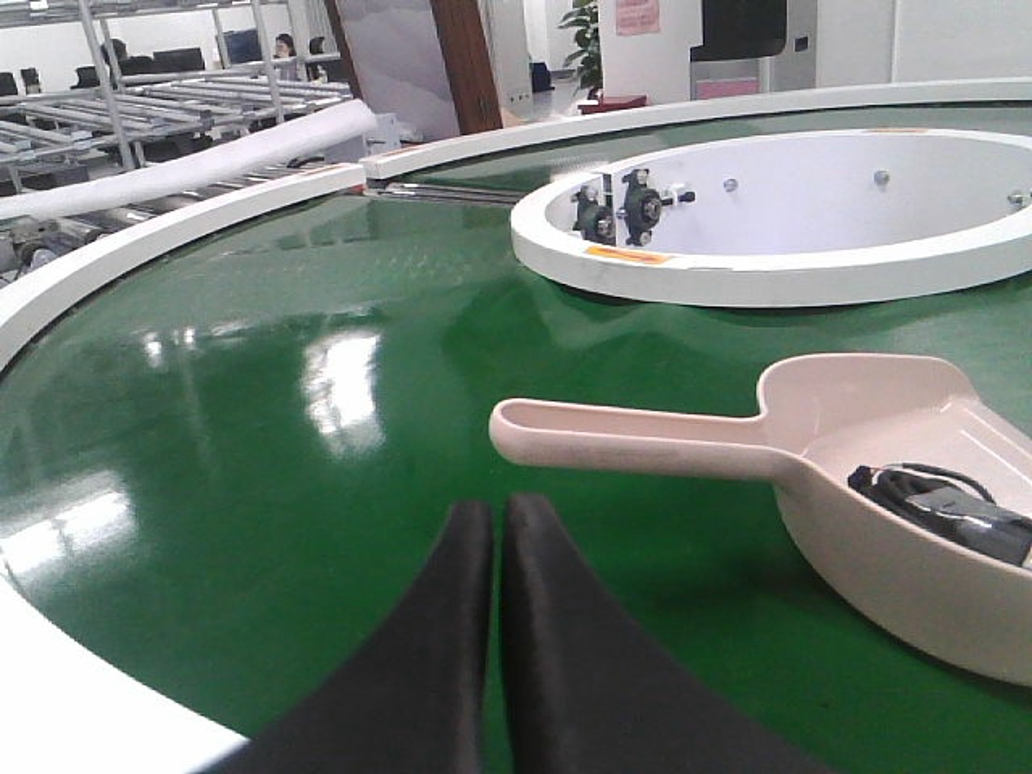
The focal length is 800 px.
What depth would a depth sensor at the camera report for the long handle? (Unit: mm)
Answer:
311 mm
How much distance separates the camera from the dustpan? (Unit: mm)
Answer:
443 mm
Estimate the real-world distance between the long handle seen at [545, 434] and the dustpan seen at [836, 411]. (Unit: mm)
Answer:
215 mm
